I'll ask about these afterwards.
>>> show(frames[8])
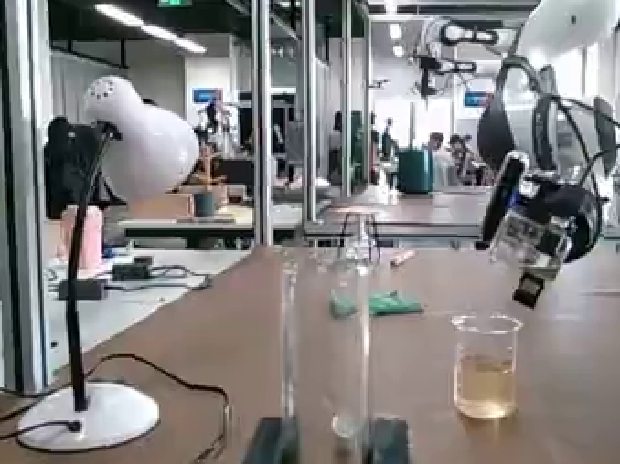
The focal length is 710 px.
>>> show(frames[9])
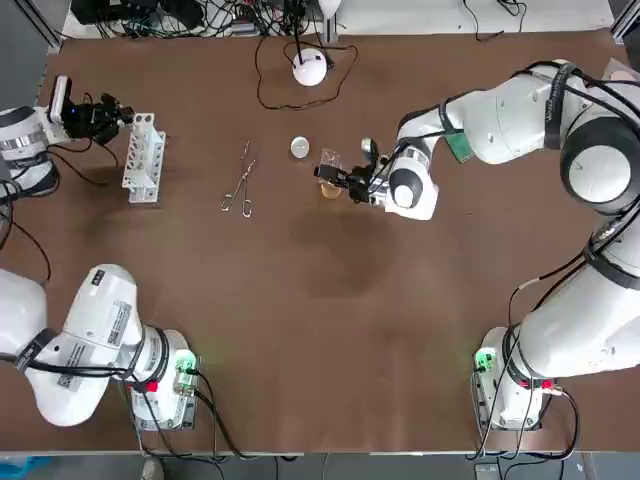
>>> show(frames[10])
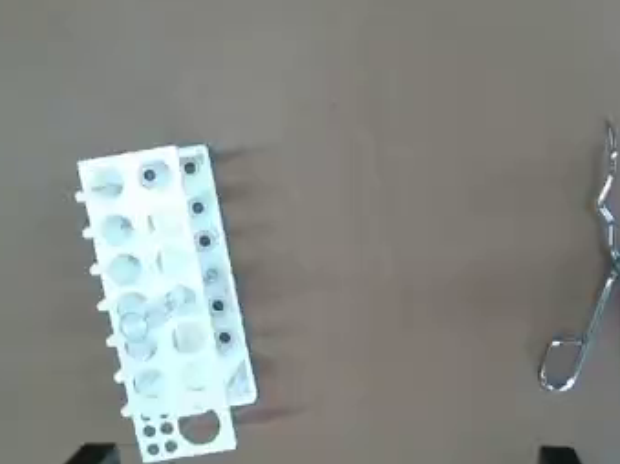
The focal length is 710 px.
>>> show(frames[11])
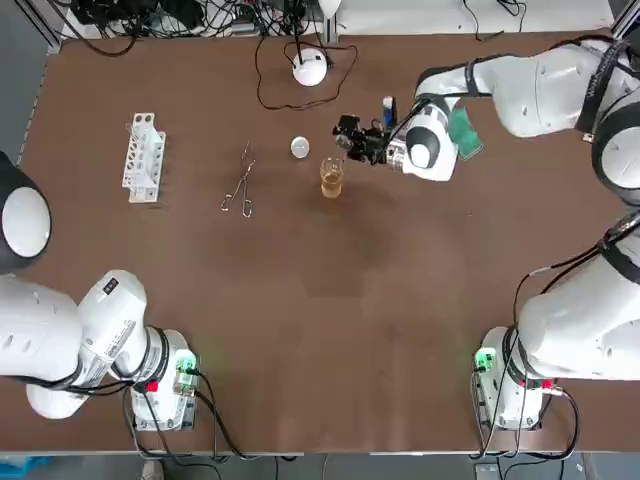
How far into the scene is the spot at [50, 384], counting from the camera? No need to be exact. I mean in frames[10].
627 mm.
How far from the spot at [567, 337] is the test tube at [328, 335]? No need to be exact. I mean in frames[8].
1002 mm.
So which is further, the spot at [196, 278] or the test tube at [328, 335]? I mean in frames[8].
The spot at [196, 278].
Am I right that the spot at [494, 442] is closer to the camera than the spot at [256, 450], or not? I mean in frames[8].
No.
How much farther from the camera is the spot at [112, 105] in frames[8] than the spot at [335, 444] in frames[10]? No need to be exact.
112 mm.
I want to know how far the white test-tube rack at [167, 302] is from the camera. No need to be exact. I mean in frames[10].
508 mm.
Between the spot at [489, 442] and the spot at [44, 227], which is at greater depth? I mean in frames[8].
The spot at [44, 227].
